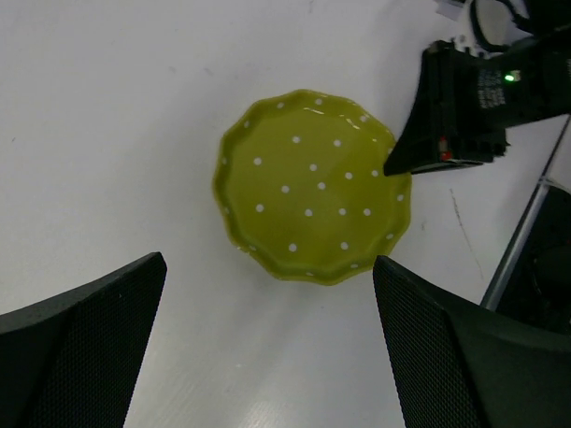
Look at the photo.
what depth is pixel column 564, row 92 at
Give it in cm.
The distance between the lens and pixel column 564, row 92 is 22.6 cm.

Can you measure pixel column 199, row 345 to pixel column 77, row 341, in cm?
The direct distance between pixel column 199, row 345 and pixel column 77, row 341 works out to 24.6 cm.

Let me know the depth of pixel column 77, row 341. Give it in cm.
The distance from the camera to pixel column 77, row 341 is 8.7 cm.

